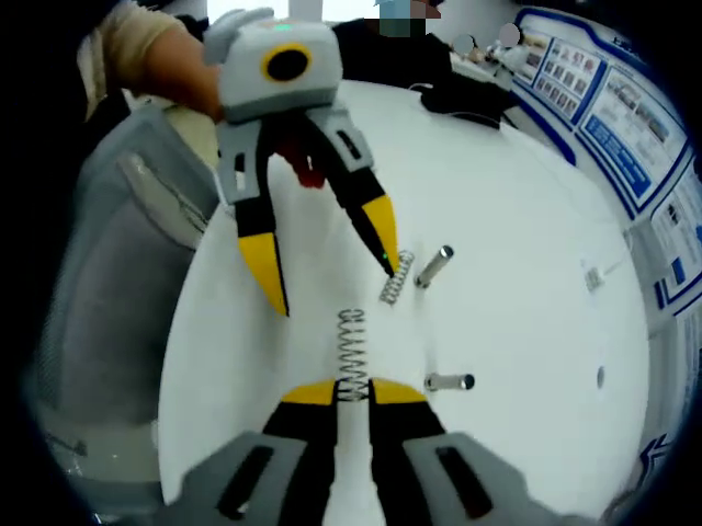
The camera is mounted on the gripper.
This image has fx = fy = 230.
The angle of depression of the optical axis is 62 degrees.
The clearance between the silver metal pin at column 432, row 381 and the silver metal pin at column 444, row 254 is 8.1 cm.
